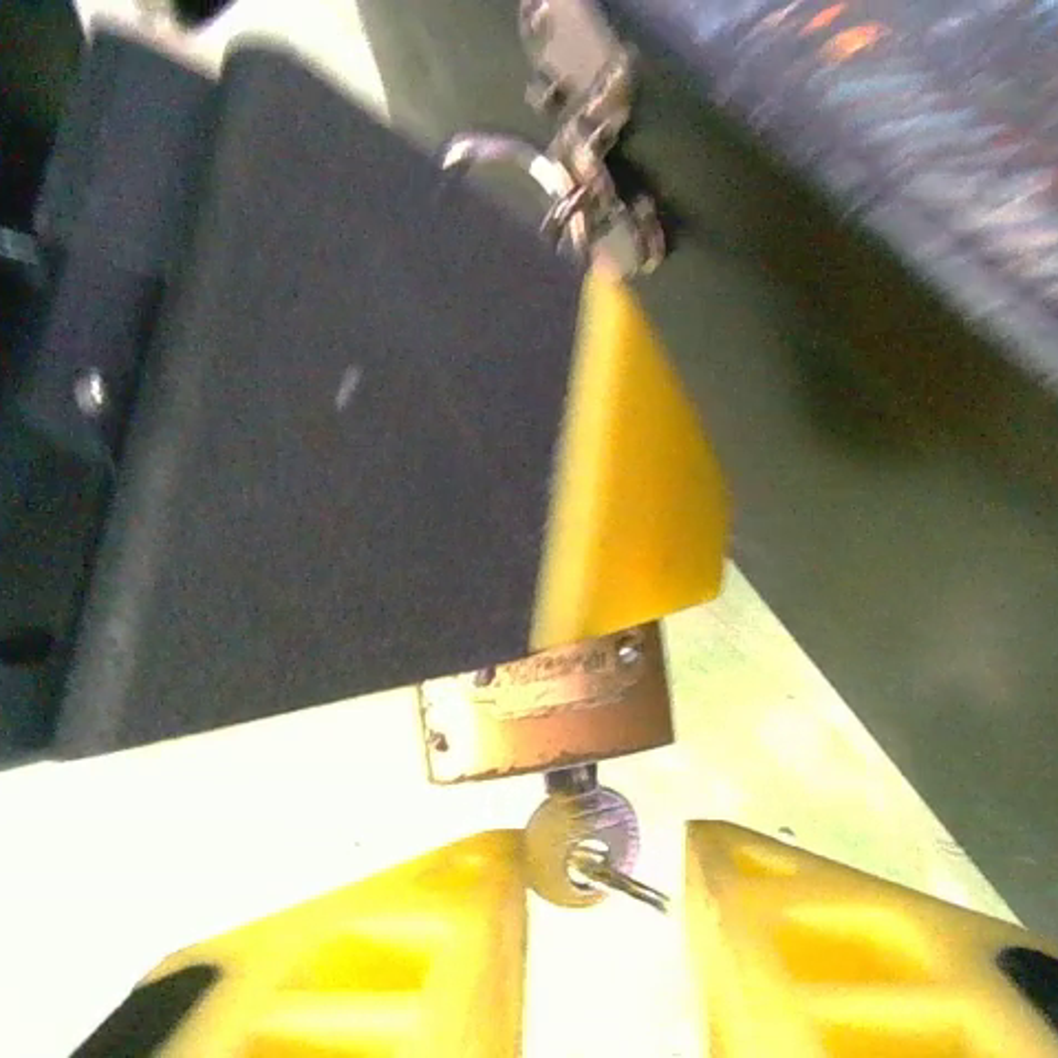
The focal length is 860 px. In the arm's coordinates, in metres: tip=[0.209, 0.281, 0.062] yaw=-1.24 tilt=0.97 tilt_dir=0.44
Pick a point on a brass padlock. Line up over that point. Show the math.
Brass padlock: pixel (545, 702)
Going straight down, the gripper lands at: (612, 872)
Error right in the picture ≈ -0.005 m
Error up in the picture ≈ 0.016 m
Picture right, in the arm's axes = (cos(yaw), sin(yaw)) = (cos(-1.24), sin(-1.24)) = (0.325, -0.946)
Picture up, in the arm's axes = (-sin(yaw), cos(yaw)) = (0.946, 0.325)
Move = error right × picture right + error up × picture up = -0.005 × (0.325, -0.946) + 0.016 × (0.946, 0.325) = (0.014, 0.010) m
New position = tip + move = (0.209, 0.281) + (0.014, 0.010) = (0.223, 0.291) m
Distance to move = √(0.014² + 0.010²) = 0.017 m
Already lined up (within 0.02 m)? 0.017 < 0.02, so yes
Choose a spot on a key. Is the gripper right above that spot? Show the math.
Key: pixel (580, 834)
Going straight down, the gripper lands at: (612, 872)
Error right in the picture ≈ -0.004 m
Error up in the picture ≈ 0.004 m
Picture right, in the arm's axes = (cos(yaw), sin(yaw)) = (cos(-1.24), sin(-1.24)) = (0.325, -0.946)
Picture up, in the arm's axes = (-sin(yaw), cos(yaw)) = (0.946, 0.325)
Move = error right × picture right + error up × picture up = -0.004 × (0.325, -0.946) + 0.004 × (0.946, 0.325) = (0.002, 0.005) m
New position = tip + move = (0.209, 0.281) + (0.002, 0.005) = (0.211, 0.286) m
Distance to move = √(0.002² + 0.005²) = 0.005 m
Lined up (within 0.02 m)? 0.005 < 0.02, so yes
